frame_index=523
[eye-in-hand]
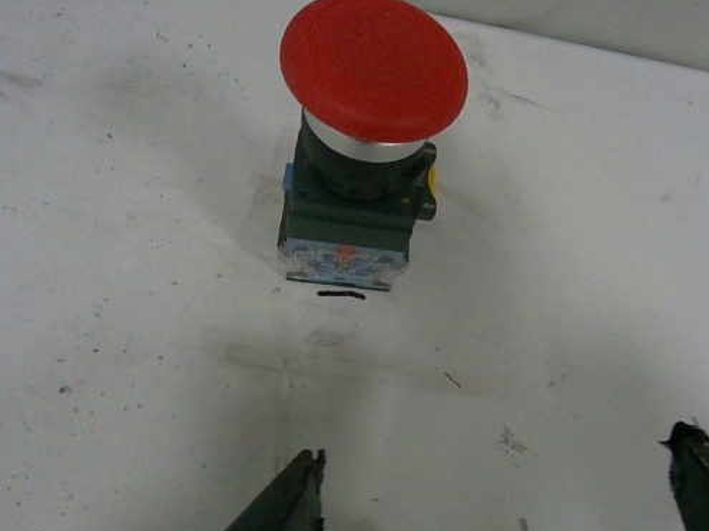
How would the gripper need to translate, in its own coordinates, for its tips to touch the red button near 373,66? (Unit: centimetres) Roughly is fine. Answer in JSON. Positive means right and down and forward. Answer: {"right_cm": -2, "down_cm": -6, "forward_cm": 5}
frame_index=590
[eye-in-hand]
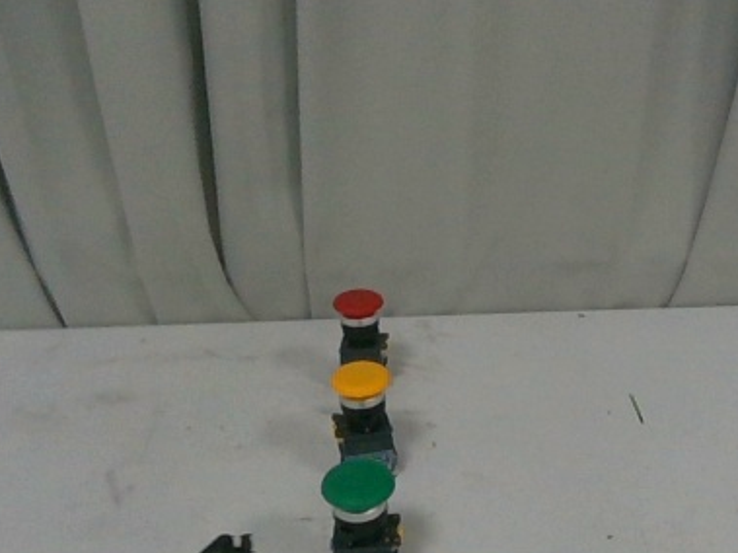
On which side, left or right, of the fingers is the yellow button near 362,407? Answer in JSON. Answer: {"value": "left"}
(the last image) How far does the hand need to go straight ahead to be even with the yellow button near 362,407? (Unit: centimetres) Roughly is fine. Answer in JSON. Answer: {"value_cm": 33}
